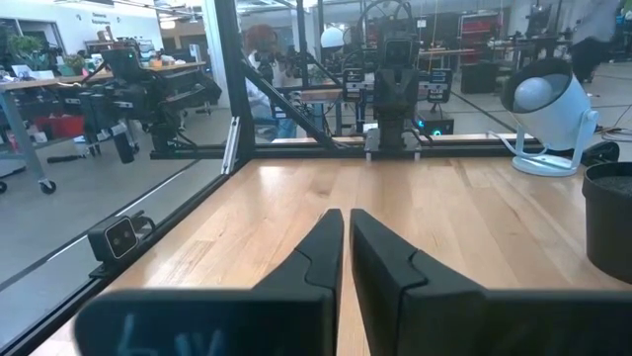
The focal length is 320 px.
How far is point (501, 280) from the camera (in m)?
0.345
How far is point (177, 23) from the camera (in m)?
4.279
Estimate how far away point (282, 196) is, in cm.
58.8
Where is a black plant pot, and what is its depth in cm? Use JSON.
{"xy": [606, 191], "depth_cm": 31.4}
